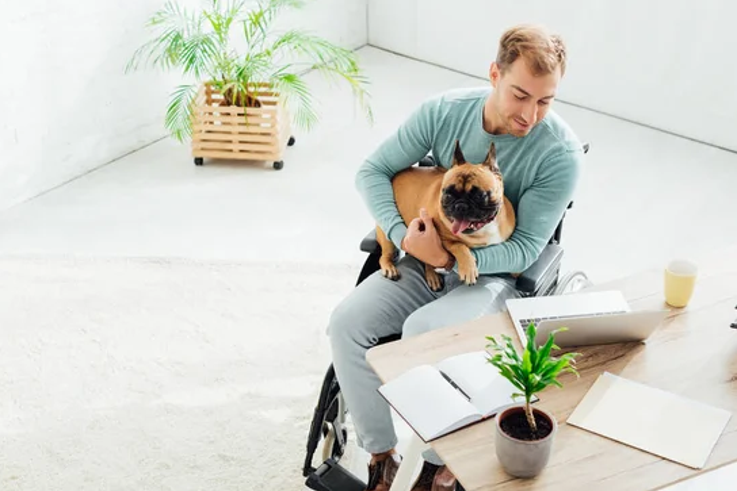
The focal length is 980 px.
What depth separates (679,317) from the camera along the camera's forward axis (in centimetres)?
203

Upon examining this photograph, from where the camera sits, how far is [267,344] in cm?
304

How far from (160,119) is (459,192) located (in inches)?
102

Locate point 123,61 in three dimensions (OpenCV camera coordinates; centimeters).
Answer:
(-102, -77, 411)

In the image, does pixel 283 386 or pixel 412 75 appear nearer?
pixel 283 386

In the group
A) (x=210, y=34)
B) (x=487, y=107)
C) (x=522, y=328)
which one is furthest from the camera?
(x=210, y=34)

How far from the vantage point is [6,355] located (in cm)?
300

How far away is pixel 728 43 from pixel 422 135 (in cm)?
220

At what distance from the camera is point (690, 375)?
1861mm

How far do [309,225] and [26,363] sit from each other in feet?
3.89

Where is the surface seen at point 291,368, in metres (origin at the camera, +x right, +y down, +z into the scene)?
(-0.23, 0.37, 2.94)

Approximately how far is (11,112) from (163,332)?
4.08ft

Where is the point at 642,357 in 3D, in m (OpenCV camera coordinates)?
(0.54, 0.22, 1.92)

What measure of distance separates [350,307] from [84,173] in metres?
2.20

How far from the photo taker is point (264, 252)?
354 cm

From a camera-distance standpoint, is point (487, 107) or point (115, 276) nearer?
point (487, 107)

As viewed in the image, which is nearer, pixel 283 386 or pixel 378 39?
pixel 283 386

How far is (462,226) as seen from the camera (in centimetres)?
215

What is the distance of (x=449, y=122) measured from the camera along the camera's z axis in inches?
94.4

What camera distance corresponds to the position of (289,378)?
2.90m

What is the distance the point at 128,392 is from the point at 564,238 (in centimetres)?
165

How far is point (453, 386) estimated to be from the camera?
1821 millimetres

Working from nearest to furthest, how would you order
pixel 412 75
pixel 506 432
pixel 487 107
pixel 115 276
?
pixel 506 432 < pixel 487 107 < pixel 115 276 < pixel 412 75
